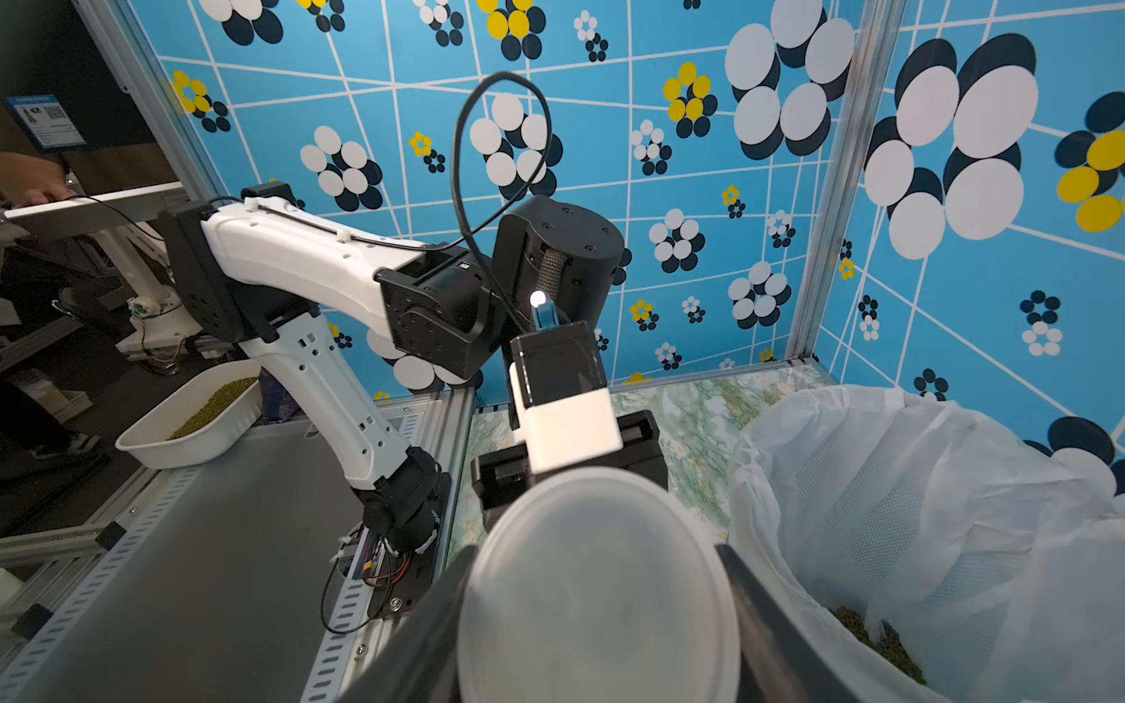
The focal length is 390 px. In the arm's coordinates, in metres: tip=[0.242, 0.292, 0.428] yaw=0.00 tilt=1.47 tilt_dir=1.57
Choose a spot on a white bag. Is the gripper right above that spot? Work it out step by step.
White bag: at (900, 514)
Going straight down, the gripper lands at: (586, 567)
Error right in the image: about 0.292 m
Error up in the image: about 0.182 m
Image right, in the arm's axes = (cos(yaw), sin(yaw)) = (cos(0.00), sin(0.00)) = (1.000, 0.000)
Image up, in the arm's axes = (-sin(yaw), cos(yaw)) = (0.000, 1.000)
Move = error right * image right + error up * image up = 0.292 * (1.000, 0.000) + 0.182 * (0.000, 1.000) = (0.292, 0.182) m
Goal = tip + move = (0.242, 0.292) + (0.292, 0.182) = (0.534, 0.474) m
Length of the move = sqrt(0.292^2 + 0.182^2) = 0.344 m
Lined up (within 0.02 m)? 0.344 >= 0.02, so no
